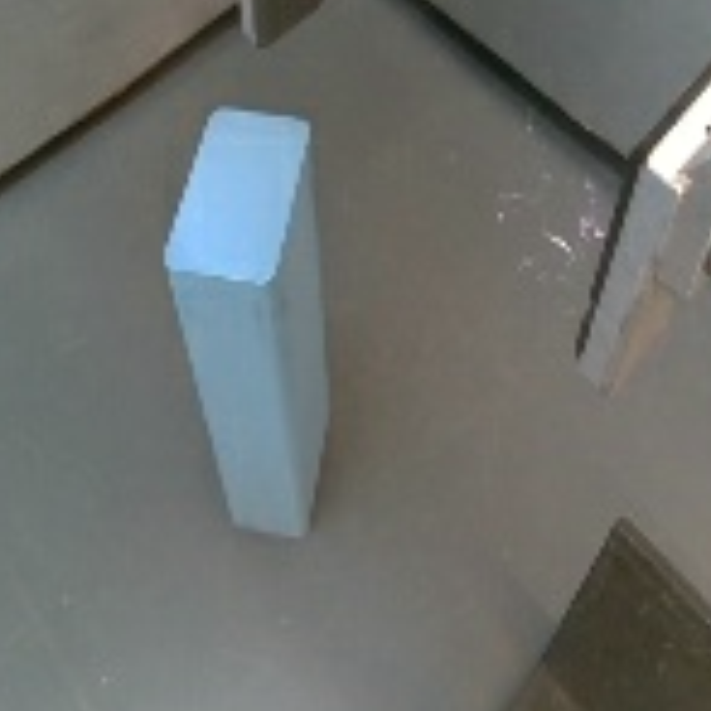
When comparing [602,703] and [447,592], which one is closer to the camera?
[602,703]

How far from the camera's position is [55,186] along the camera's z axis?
1.049 feet

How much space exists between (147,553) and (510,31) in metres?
0.226

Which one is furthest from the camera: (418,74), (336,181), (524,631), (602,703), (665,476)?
(418,74)

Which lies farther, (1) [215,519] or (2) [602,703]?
(1) [215,519]

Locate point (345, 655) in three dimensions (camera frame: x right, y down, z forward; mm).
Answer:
(-3, 68, 233)

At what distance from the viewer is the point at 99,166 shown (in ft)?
1.063

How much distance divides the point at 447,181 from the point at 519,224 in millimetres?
34

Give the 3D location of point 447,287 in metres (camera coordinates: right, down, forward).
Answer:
(0.036, -0.020, 0.291)

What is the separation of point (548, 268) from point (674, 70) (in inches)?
3.01

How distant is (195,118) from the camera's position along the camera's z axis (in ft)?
1.101

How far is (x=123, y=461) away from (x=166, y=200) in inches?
3.60

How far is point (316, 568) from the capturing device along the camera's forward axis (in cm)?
24.5

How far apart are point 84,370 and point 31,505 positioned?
4.1cm

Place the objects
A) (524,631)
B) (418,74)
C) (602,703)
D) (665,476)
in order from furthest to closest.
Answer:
(418,74) > (665,476) > (524,631) > (602,703)

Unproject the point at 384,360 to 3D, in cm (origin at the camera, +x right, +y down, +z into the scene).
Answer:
(1.1, 0.1, 27.8)

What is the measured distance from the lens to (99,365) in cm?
28.1

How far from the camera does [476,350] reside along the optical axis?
27.9cm

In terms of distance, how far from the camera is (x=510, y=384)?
0.272 meters

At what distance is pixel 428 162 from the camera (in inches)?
12.66

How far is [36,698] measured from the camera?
23.0 cm

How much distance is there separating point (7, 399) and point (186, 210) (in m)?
0.135

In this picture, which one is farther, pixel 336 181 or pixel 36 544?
pixel 336 181
